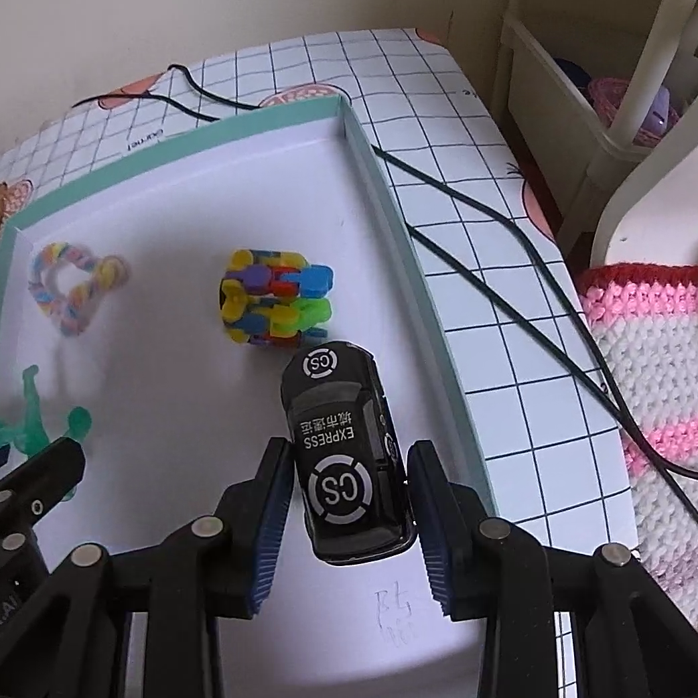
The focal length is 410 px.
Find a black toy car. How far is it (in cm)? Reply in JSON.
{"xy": [351, 473], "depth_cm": 10.2}
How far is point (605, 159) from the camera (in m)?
0.217
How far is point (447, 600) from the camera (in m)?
0.065
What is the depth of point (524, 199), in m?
0.203
